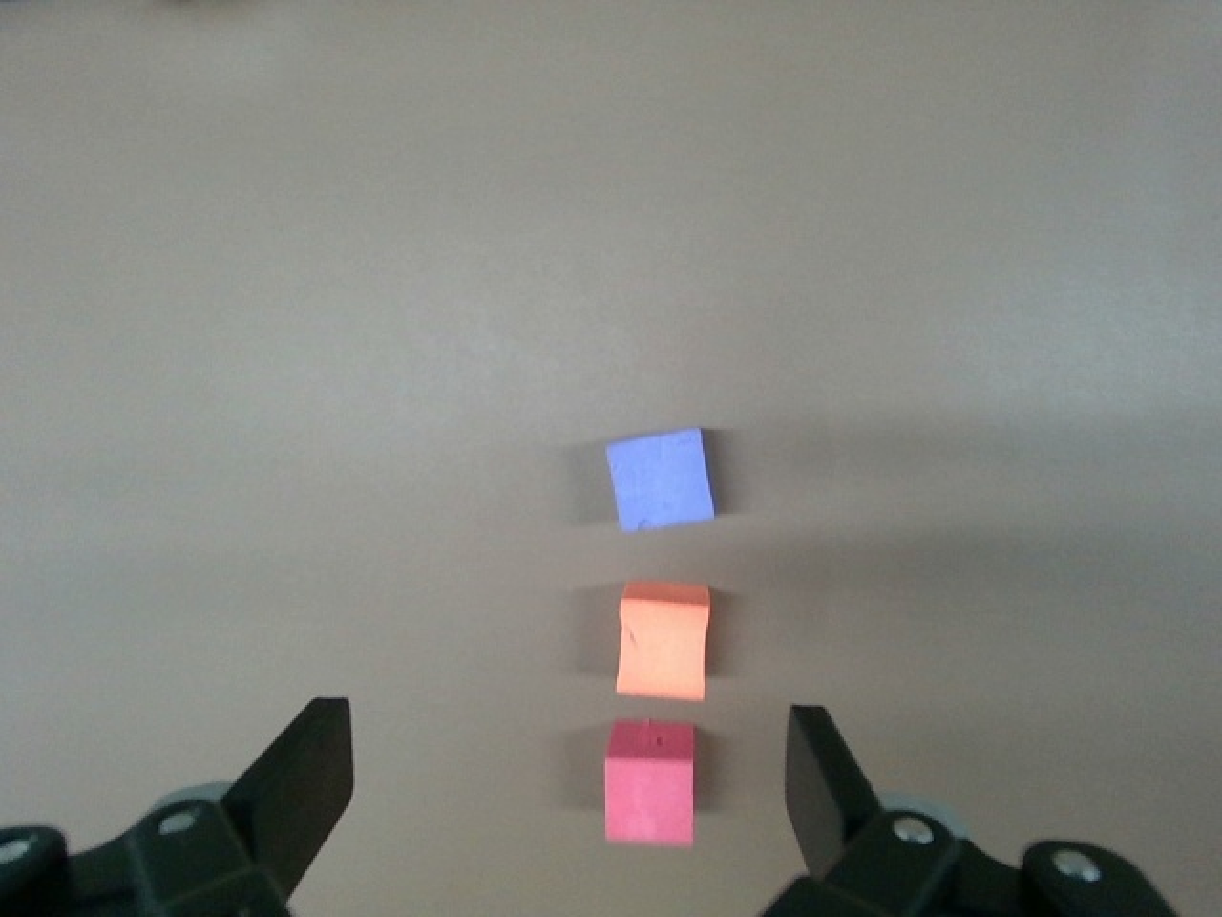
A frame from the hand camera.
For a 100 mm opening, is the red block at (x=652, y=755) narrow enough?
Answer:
yep
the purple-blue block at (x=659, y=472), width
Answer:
About 61 mm across.
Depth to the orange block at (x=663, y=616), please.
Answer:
Its depth is about 490 mm.
